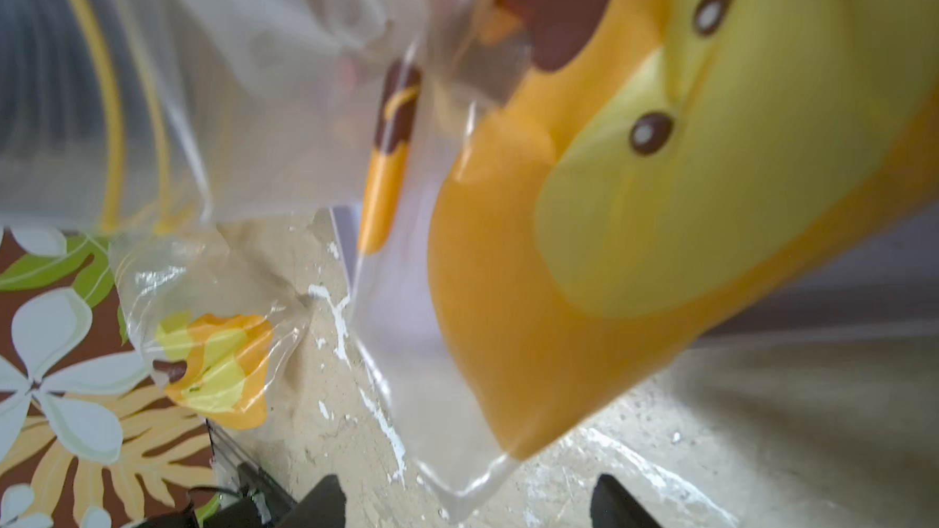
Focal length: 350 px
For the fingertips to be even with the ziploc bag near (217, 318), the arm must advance 18 cm.
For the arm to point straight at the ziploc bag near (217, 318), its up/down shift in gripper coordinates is 5 cm down.
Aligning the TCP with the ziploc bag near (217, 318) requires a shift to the left.
